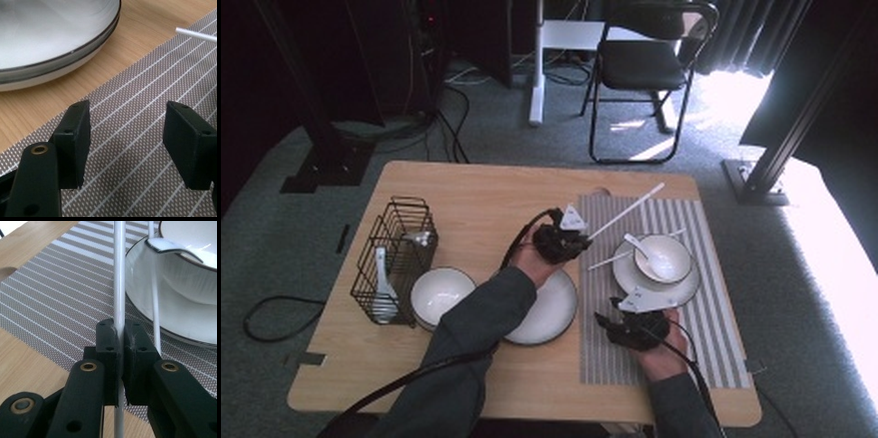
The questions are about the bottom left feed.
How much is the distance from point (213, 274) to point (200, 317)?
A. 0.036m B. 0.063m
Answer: B
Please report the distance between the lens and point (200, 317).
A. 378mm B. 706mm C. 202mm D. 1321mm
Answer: C
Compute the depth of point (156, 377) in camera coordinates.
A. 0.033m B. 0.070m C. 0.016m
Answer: B
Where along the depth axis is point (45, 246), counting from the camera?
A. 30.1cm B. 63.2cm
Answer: A
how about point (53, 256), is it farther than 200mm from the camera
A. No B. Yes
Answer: B
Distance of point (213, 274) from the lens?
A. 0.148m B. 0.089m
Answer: A
